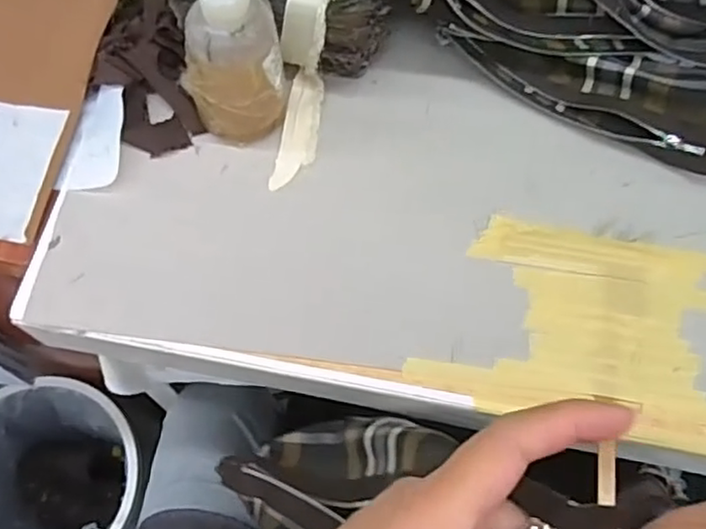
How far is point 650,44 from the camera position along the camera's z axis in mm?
493

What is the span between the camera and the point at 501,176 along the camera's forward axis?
474mm

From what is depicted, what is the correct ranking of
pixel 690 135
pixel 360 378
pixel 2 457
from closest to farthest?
pixel 360 378
pixel 690 135
pixel 2 457

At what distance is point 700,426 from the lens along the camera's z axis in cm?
40.7

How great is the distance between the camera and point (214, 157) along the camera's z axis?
1.569 feet

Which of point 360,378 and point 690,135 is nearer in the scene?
point 360,378

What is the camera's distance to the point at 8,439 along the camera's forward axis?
0.892m

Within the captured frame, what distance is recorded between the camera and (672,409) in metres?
0.407

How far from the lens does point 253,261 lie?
0.450 meters

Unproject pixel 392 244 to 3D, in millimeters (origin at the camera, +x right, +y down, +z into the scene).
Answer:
(27, -14, 461)

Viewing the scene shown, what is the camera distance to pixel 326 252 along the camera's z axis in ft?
1.501

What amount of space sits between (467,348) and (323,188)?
15.1 centimetres

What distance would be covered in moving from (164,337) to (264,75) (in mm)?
185

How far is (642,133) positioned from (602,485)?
0.247 m

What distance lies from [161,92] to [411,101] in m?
0.188

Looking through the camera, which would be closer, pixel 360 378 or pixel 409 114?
pixel 360 378

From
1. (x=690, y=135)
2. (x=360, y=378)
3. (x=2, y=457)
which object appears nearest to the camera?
(x=360, y=378)

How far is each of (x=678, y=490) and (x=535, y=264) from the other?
2.353ft

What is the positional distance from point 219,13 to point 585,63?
270 mm

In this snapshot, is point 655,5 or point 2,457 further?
point 2,457

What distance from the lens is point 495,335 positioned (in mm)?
427

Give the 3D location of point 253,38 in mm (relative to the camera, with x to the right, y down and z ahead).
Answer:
(-63, -142, 414)

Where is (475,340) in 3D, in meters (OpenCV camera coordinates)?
(0.078, 0.049, 0.426)
